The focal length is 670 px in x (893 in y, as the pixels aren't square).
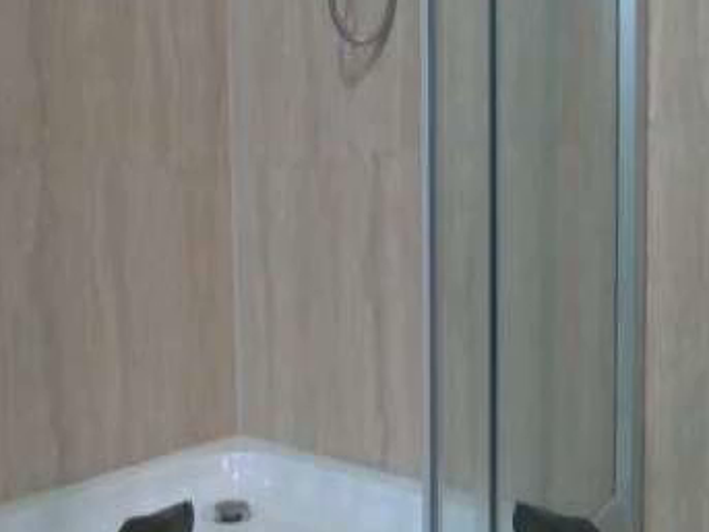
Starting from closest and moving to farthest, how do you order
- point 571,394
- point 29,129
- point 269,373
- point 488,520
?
point 488,520 → point 571,394 → point 29,129 → point 269,373

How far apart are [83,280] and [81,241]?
5.5 cm

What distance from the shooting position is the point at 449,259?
669mm

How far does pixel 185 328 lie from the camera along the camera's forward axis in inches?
55.07

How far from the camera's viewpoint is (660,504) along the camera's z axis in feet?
3.11

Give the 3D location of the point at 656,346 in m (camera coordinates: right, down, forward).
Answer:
(0.418, 0.085, 0.946)

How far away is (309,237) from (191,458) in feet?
1.40

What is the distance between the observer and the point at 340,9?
1.32 meters

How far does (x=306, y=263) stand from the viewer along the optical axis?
1.37 metres

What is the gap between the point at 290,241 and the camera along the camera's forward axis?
1.39 meters

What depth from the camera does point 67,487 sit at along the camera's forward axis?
118.9 centimetres

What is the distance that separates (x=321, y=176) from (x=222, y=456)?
1.599ft

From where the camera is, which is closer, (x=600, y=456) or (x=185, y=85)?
(x=600, y=456)

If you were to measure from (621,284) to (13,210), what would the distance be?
3.221 feet

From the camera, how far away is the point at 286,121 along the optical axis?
1396 mm

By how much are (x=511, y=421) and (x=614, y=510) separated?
31.7 cm

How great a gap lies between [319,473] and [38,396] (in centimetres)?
53.2

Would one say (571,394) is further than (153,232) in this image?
No

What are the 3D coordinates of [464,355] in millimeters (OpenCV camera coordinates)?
(109, 67, 680)

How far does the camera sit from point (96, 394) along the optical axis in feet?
4.08

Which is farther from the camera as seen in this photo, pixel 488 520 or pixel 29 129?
pixel 29 129

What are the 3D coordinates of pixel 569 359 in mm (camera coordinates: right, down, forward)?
(283, 93, 898)

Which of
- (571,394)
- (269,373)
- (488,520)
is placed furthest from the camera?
(269,373)
